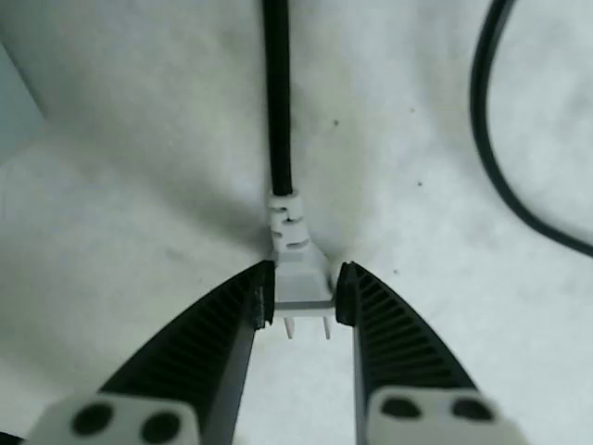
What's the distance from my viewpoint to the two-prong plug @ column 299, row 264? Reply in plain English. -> 12.0 centimeters or so.
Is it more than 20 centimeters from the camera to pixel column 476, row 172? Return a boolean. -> False
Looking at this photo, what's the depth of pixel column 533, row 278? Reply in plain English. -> Looks like 12.3 centimeters.
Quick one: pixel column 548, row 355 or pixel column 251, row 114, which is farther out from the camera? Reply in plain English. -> Pixel column 548, row 355 sits farther back.
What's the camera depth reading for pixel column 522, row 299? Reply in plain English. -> Pixel column 522, row 299 sits about 12.8 centimeters away.
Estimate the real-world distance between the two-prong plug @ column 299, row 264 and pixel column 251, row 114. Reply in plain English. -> About 4.5 centimeters.
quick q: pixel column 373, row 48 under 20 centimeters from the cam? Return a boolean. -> True
